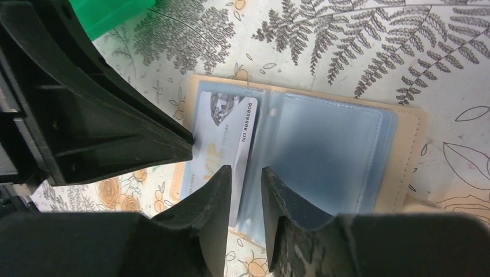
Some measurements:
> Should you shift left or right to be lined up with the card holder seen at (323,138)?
right
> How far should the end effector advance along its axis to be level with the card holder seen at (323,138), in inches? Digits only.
0.6
